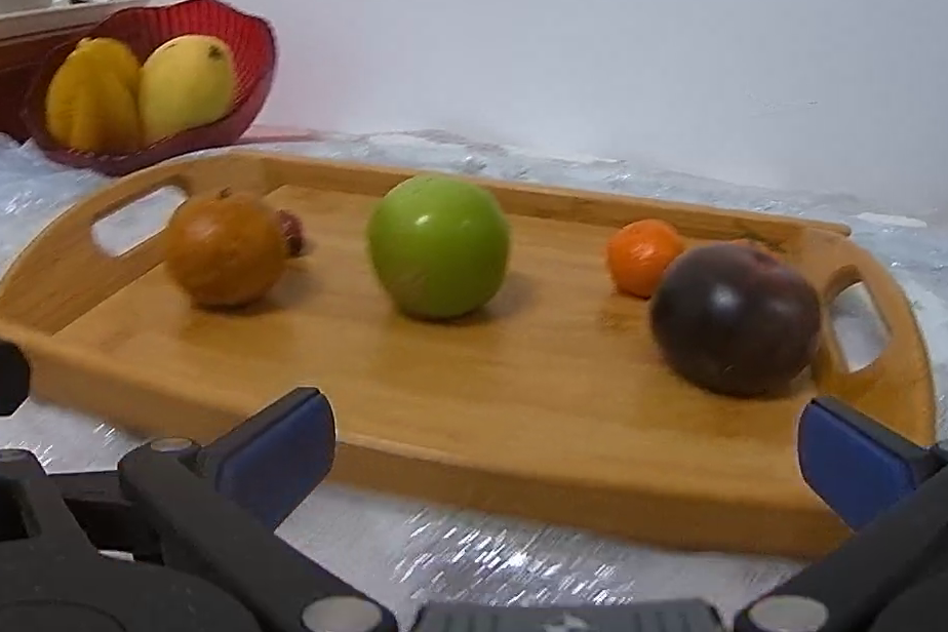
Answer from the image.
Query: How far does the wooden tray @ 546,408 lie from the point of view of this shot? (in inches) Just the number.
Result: 10.1
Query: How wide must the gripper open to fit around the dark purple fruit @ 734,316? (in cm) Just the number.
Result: 6.2
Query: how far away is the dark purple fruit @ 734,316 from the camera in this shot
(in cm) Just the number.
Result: 25.9
